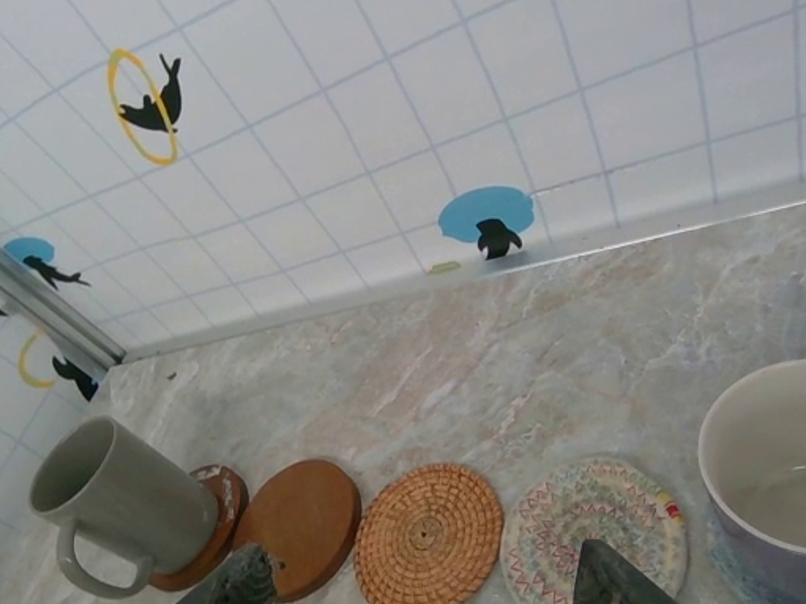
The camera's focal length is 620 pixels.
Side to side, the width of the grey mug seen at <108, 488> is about 13.1 centimeters.
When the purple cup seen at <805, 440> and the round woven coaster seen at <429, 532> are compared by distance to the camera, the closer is the purple cup.
